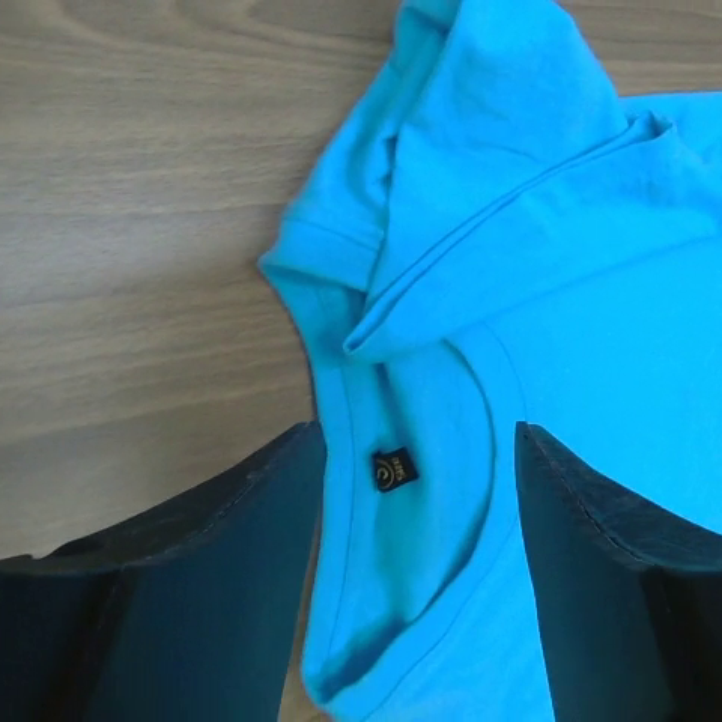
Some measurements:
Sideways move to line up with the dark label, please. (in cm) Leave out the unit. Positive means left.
1.2
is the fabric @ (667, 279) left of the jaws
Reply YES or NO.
NO.
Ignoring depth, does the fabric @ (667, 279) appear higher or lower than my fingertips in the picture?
Higher.
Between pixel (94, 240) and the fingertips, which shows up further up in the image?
Pixel (94, 240).
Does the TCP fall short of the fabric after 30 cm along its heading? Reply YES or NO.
NO.
